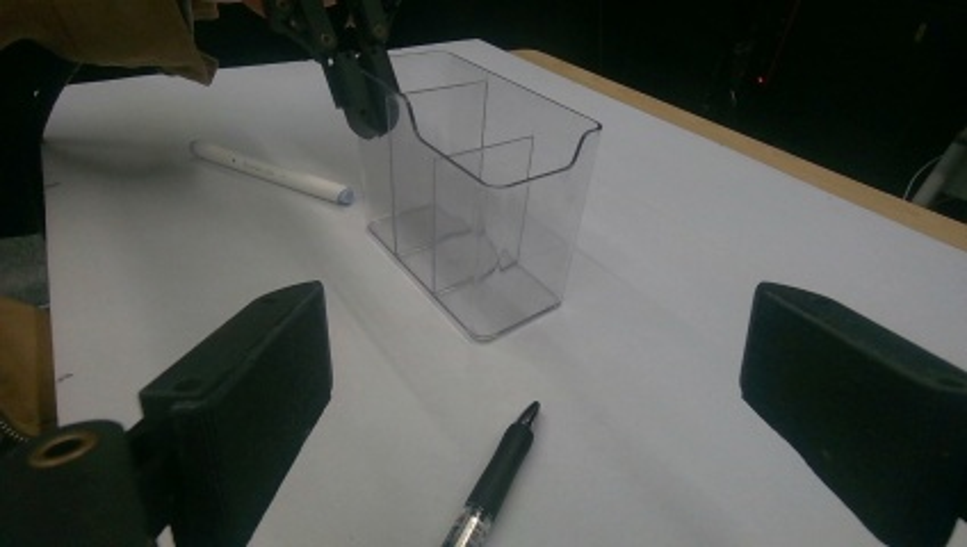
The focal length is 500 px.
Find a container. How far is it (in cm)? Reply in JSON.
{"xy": [505, 215], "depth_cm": 20.3}
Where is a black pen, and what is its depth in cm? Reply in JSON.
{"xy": [482, 507], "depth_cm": 17.3}
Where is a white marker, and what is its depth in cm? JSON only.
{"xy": [297, 181], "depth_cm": 34.3}
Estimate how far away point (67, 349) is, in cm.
22.6
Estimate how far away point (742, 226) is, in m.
0.351
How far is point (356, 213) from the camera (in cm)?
33.3
